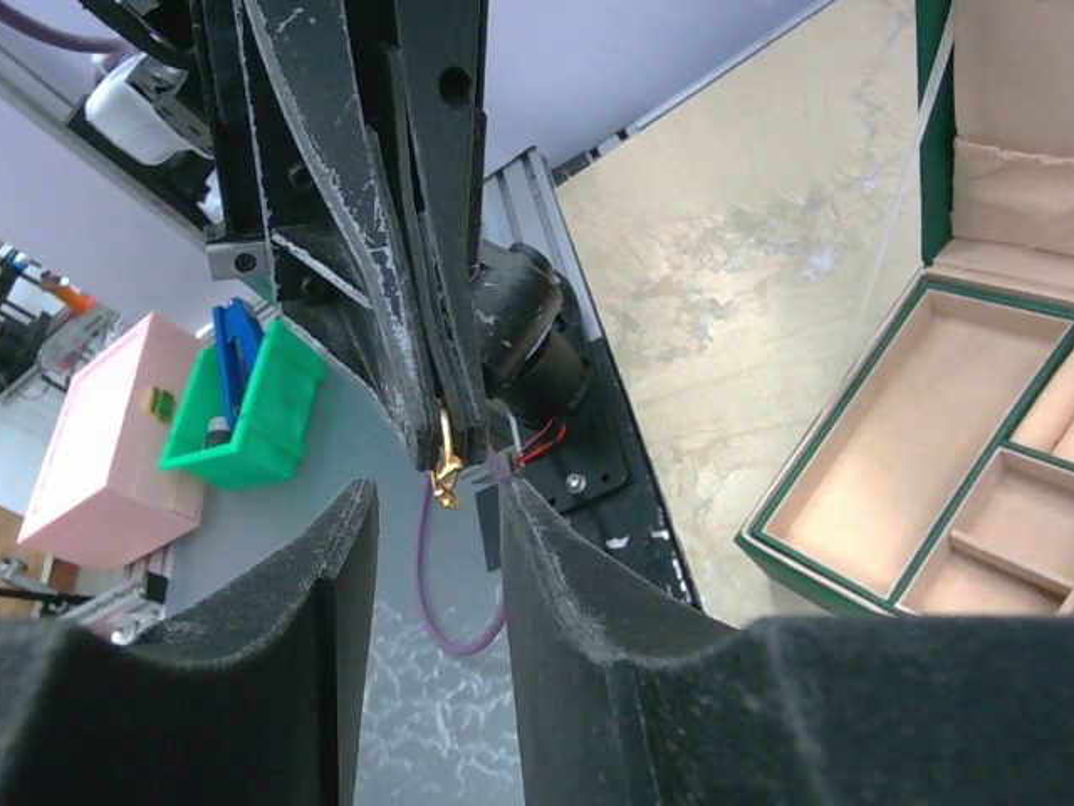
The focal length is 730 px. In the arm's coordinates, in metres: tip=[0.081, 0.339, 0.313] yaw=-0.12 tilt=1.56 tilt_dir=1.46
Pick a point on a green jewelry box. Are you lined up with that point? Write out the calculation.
Green jewelry box: pixel (952, 502)
Where the gripper would land if lowered straight down: (436, 489)
Offset right in the picture ≈ 0.090 m
Offset up in the picture ≈ 0.079 m
Picture right, in the arm's axes = (cos(yaw), sin(yaw)) = (cos(-0.12), sin(-0.12)) = (0.993, -0.120)
Picture up, in the arm's axes = (-sin(yaw), cos(yaw)) = (0.120, 0.993)
Move = offset right × picture right + offset up × picture up = 0.090 × (0.993, -0.120) + 0.079 × (0.120, 0.993) = (0.099, 0.068) m
Goal = tip + move = (0.081, 0.339) + (0.099, 0.068) = (0.180, 0.407) m
Length of the move = √(0.099² + 0.068²) = 0.120 m
Lined up (within 0.02 m)? 0.120 ≥ 0.02, so no
